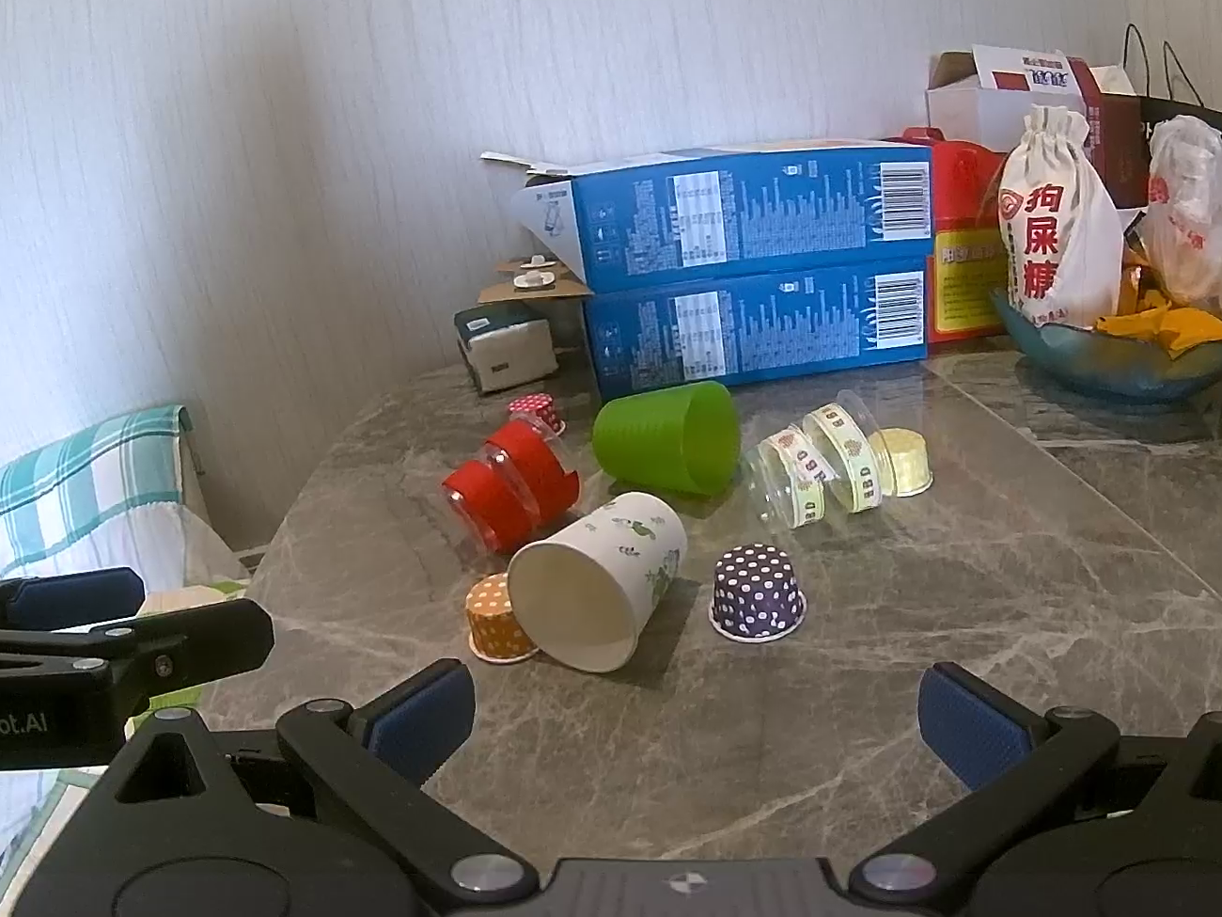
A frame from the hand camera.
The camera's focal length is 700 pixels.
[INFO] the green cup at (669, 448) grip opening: 9.8 cm
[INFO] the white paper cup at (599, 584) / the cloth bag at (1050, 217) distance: 44.1 cm
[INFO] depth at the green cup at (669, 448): 43.2 cm
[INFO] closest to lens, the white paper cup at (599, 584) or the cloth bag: The white paper cup
